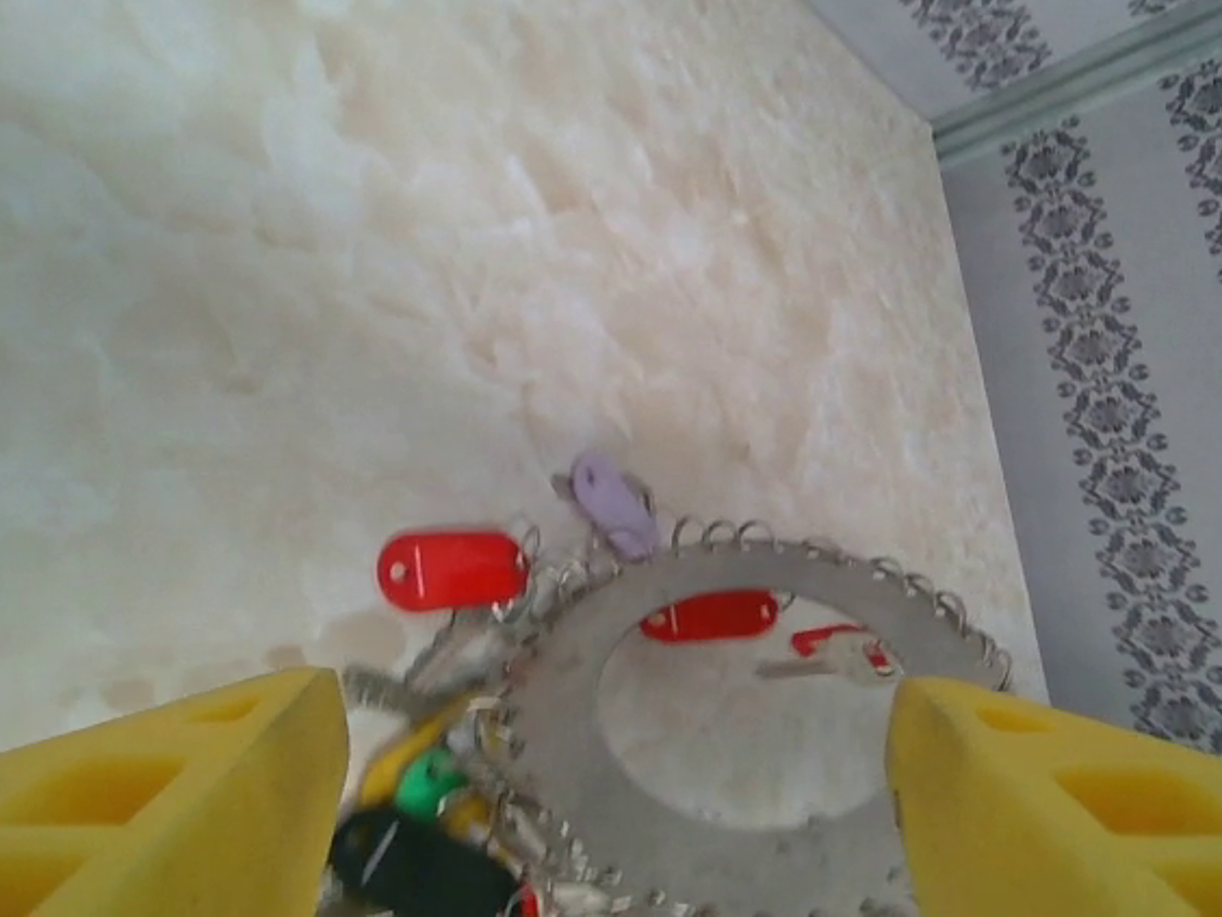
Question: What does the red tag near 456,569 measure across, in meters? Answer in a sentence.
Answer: To fit around the red tag near 456,569, the fingers should spread 0.021 m.

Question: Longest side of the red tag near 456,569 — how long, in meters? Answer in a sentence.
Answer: The maximum extent of the red tag near 456,569 is roughly 0.044 m.

